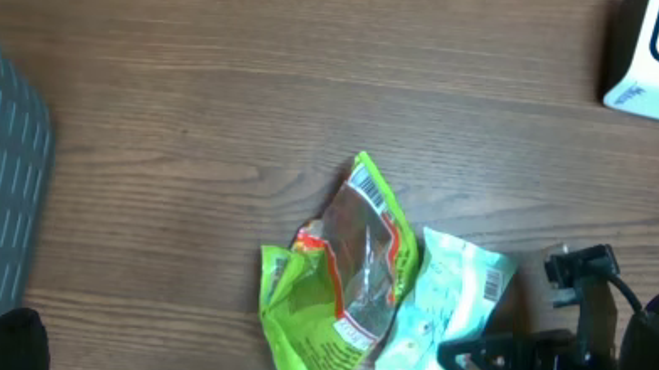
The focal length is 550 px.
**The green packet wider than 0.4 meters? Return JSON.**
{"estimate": false}

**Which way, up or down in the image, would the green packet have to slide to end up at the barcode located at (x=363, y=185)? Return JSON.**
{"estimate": "up"}

